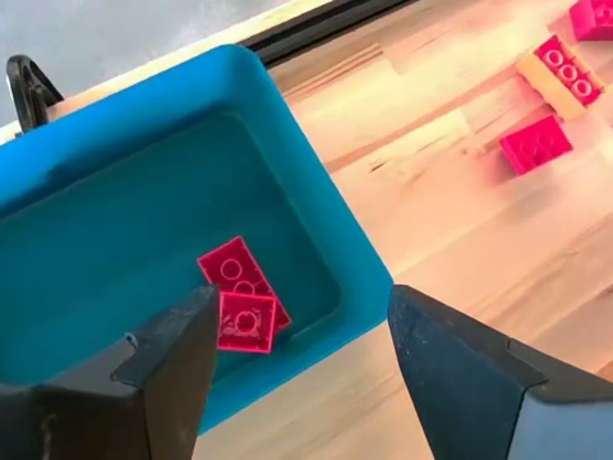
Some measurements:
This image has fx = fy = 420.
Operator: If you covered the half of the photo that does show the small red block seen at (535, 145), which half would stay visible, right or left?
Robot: Left.
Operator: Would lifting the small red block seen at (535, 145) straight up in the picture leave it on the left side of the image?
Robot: No.
